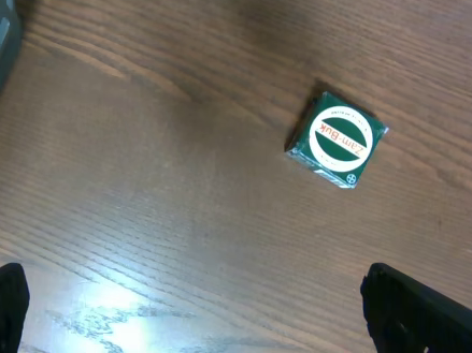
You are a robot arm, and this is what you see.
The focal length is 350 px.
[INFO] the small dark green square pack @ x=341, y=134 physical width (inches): 2.5
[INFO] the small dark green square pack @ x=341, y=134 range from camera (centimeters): 29.9
